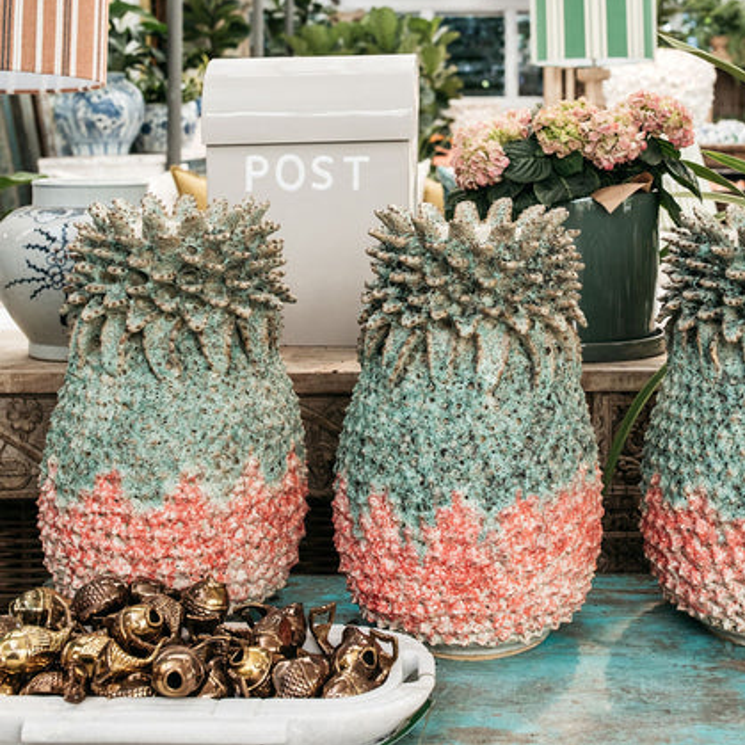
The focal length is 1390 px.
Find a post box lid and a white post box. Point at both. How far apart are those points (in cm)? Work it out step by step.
Post box lid: at (310, 100), depth ≈ 199.9 cm
White post box: at (315, 168), depth ≈ 200.2 cm
Gap in the image plane ≈ 9.7 cm
Depth gap = 200.2 − 199.9 = 0.3 cm
Total distance = √(gap in the image plane² + depth gap²) = √(9.7² + 0.3²) = 9.7 cm
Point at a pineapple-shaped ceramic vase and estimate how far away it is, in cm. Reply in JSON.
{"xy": [470, 432], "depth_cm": 148.5}
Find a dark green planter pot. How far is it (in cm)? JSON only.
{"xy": [617, 276], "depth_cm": 191.2}
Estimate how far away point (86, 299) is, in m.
1.560
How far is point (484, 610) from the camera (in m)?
1.494
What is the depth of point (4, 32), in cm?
192.3
